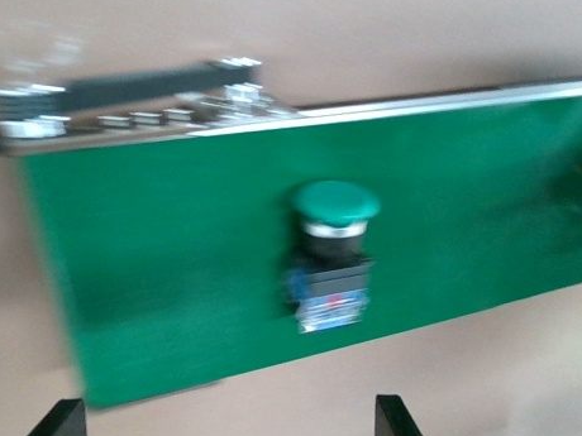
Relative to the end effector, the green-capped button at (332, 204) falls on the right.
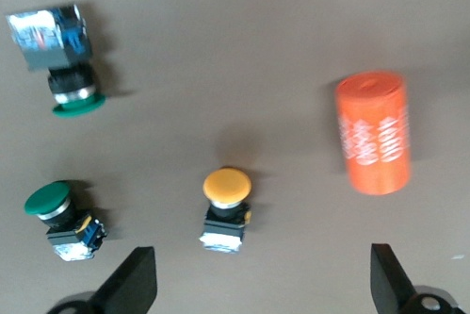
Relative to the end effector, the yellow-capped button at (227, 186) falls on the left.
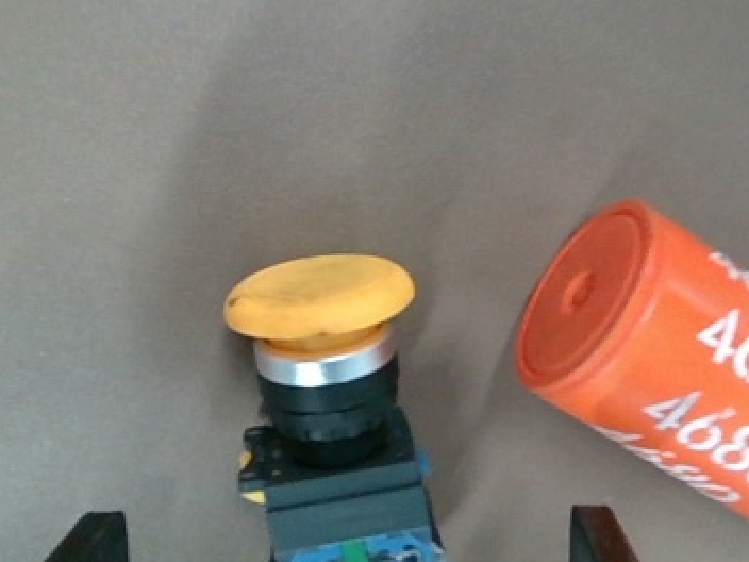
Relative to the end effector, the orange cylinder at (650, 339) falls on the right.
